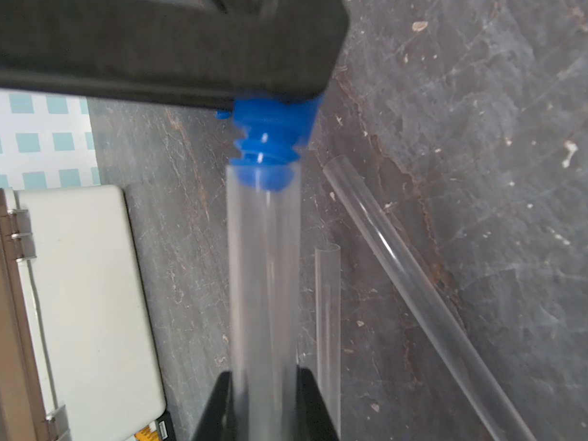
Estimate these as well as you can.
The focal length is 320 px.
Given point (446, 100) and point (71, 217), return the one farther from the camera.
point (71, 217)
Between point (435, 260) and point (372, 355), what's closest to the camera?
point (435, 260)
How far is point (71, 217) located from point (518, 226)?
around 441mm
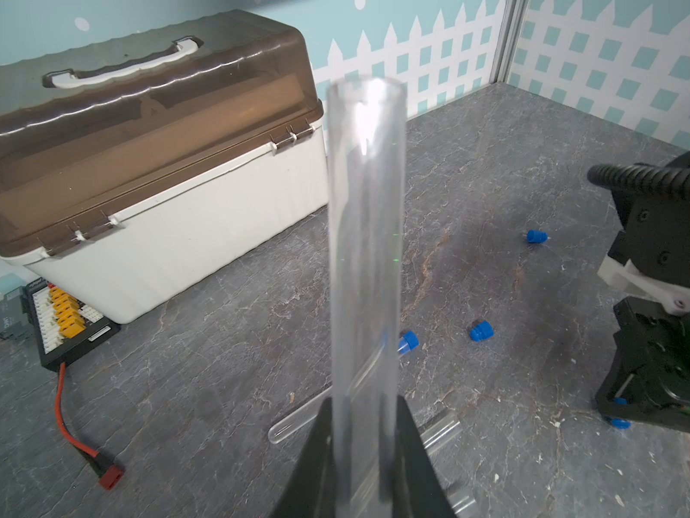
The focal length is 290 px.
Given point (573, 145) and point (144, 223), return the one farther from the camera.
point (573, 145)
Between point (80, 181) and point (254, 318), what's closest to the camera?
point (80, 181)
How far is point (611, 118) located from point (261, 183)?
around 721mm
